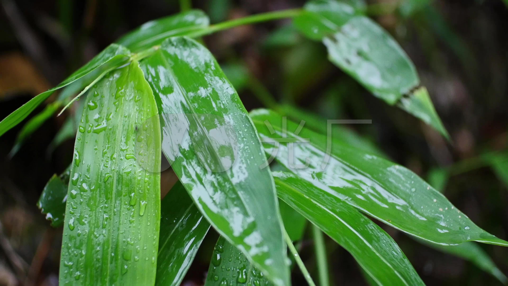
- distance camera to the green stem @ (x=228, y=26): 0.168 meters
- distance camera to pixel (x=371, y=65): 0.182 meters
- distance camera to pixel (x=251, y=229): 0.092 meters
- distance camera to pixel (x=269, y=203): 0.095 meters
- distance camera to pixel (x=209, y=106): 0.116 meters
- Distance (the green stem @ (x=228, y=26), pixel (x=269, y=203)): 0.103 meters
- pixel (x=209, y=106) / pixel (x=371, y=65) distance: 0.103 meters
